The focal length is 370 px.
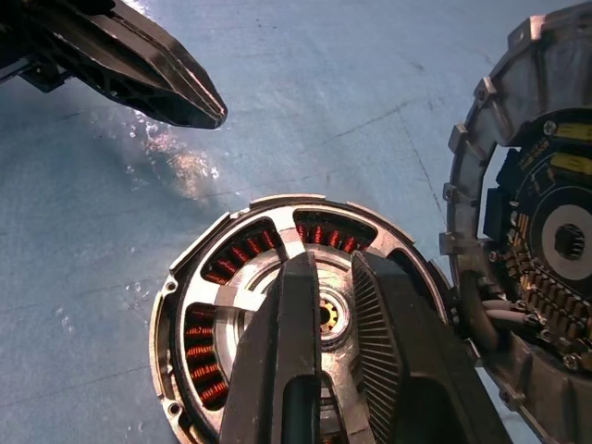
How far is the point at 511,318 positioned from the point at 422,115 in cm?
15.7

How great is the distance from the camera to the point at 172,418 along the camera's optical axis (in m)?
0.090

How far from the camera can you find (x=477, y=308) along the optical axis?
0.322 ft

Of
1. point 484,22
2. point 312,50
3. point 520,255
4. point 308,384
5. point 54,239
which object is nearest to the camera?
point 308,384

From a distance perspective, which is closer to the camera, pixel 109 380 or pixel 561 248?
pixel 561 248

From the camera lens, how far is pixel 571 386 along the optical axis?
73 mm

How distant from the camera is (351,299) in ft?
0.343

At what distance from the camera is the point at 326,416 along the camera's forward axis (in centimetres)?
8.6

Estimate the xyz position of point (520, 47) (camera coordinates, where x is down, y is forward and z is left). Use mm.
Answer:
(-38, 77, -48)

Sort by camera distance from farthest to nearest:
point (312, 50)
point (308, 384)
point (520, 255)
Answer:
point (312, 50), point (520, 255), point (308, 384)

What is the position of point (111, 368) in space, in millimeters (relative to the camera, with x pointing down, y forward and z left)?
(49, 122, 61)

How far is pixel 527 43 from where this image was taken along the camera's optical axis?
0.244ft

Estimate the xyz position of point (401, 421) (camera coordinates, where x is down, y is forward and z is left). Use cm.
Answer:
(3.3, 6.1, -1.8)

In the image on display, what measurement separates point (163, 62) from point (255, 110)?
0.246ft

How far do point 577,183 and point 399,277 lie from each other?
4.1cm

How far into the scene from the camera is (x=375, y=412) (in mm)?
72

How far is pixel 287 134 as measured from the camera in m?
0.194

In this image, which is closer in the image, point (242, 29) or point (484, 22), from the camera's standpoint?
point (242, 29)

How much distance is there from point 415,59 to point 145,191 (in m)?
0.201

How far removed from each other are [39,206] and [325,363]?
0.443 feet

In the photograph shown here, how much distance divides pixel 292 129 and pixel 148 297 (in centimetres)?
11.3

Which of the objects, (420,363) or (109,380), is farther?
(109,380)

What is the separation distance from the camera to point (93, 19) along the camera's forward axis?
12.7 cm
